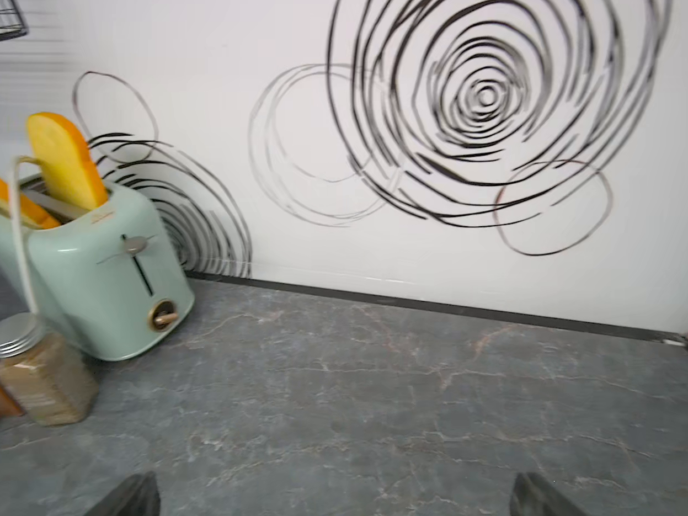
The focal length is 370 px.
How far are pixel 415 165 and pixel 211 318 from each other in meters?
0.33

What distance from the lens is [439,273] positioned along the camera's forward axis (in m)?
0.52

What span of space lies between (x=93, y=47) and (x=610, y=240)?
669 millimetres

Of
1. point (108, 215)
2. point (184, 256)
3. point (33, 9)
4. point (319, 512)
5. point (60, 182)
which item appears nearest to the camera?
point (319, 512)

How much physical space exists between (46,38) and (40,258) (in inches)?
11.66

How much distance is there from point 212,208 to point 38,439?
0.33m

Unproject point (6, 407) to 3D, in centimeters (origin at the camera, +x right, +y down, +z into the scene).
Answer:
(-35.9, 14.8, 37.6)

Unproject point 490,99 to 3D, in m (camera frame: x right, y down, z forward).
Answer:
(0.154, -0.155, 0.405)

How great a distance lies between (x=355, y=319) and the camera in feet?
1.61

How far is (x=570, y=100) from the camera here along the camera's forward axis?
0.39m

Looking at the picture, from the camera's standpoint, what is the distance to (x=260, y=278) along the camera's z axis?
0.60 meters

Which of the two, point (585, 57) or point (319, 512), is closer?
point (319, 512)

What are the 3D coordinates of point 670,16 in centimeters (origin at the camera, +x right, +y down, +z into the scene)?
(28.2, -19.4, 33.9)

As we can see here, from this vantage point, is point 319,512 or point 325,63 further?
point 325,63

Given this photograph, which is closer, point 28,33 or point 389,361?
point 389,361

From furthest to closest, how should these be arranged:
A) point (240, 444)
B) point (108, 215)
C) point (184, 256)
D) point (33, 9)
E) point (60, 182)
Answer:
point (184, 256), point (33, 9), point (60, 182), point (108, 215), point (240, 444)

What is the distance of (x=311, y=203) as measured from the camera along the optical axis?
51.5cm

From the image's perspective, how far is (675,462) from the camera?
0.34 metres

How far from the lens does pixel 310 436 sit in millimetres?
365

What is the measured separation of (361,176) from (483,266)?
19.9 centimetres

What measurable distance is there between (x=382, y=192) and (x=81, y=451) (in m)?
0.43

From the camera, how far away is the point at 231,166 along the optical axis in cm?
51.3

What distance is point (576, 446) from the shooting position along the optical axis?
0.35 metres
